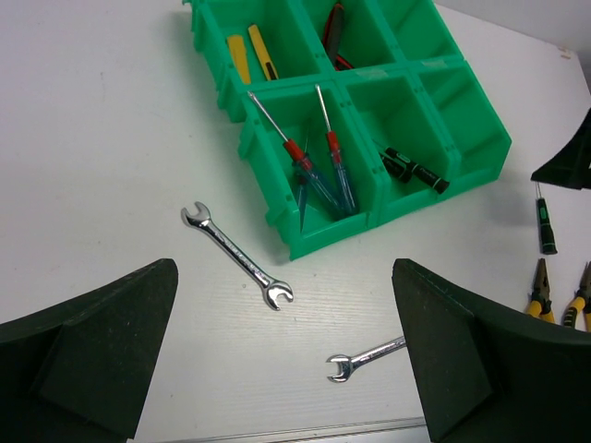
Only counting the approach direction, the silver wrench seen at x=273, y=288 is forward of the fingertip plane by 12.2 centimetres.
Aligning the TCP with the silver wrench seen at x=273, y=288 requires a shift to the left.
